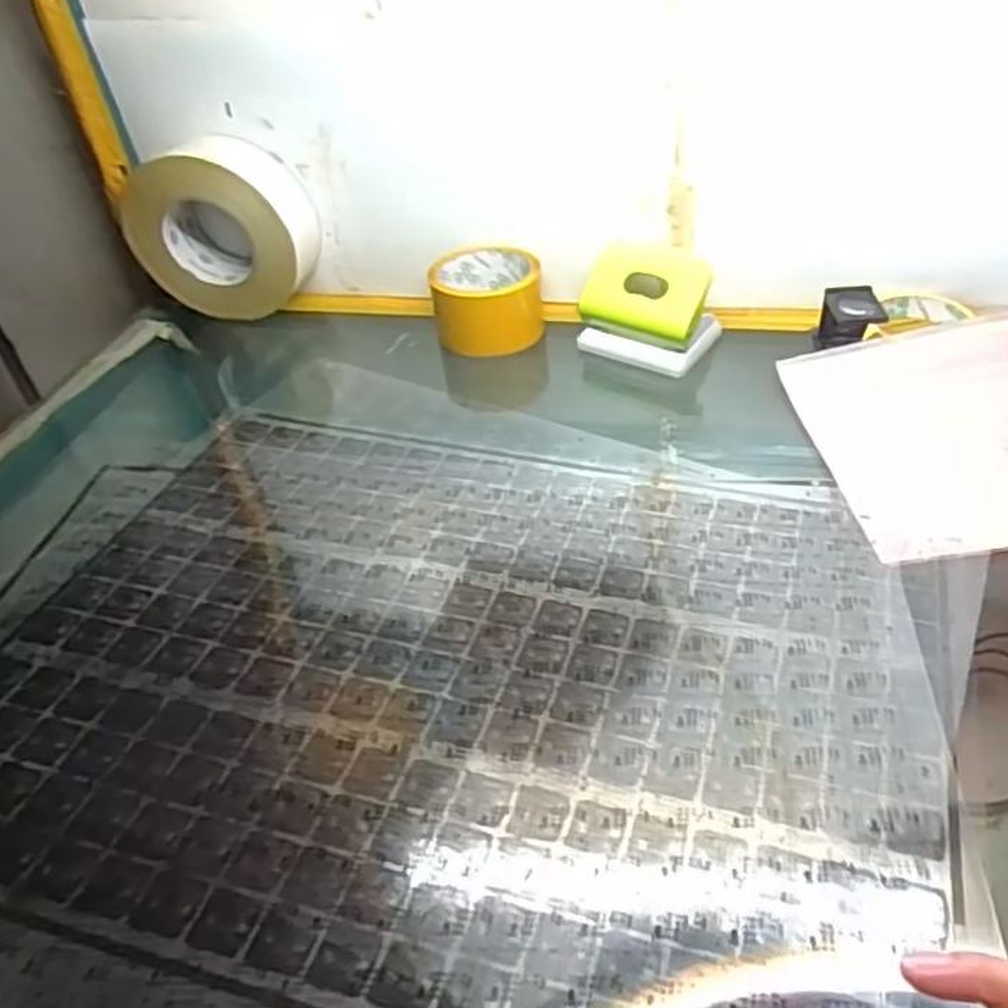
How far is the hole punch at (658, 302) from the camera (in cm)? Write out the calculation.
Endpoints: (579, 333), (721, 332)
True span ≈ 11.5 cm
Span in pixels = √((721 - 579)² + (333 - 332)²) = 142 px
Focal length ≈ 820 px
Depth = focal length · true span / span in pixels = 820 · 11.5 / 142 = 66.4 cm
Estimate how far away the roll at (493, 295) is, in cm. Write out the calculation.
Endpoints: (432, 302), (543, 302)
True span ≈ 9.5 cm
Span in pixels = 543 - 432 = 111 px
Depth = focal length · true span / span in pixels = 820 · 9.5 / 111 = 70.2 cm
